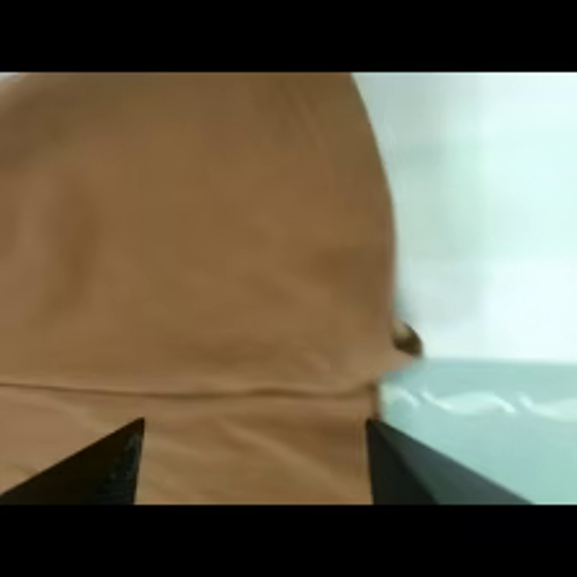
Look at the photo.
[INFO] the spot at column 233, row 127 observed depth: 21.6 centimetres
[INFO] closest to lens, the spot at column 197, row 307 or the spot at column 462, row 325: The spot at column 462, row 325
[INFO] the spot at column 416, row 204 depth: 20.2 centimetres
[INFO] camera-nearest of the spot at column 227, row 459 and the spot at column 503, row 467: The spot at column 503, row 467
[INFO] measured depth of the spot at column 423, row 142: 19.1 centimetres
